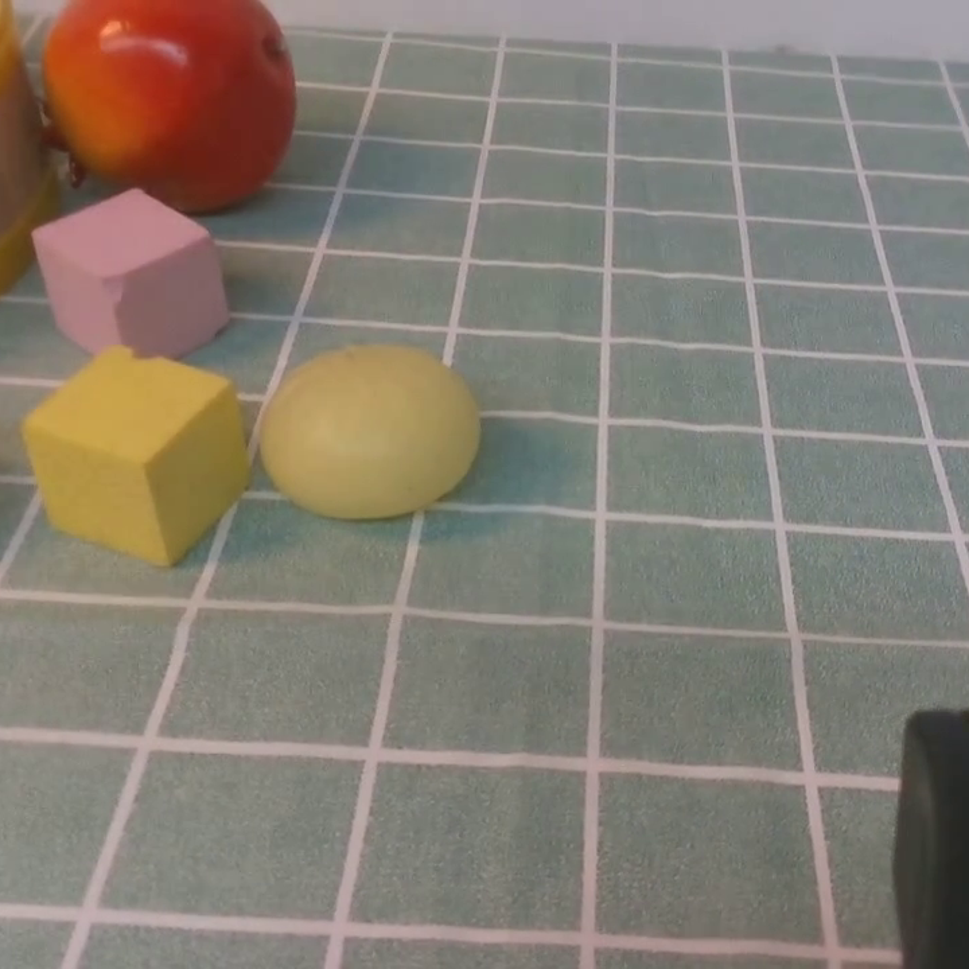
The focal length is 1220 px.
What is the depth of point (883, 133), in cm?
51.3
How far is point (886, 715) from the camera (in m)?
0.285
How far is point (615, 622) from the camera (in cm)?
30.1
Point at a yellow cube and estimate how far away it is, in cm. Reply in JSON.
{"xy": [135, 435], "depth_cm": 28.7}
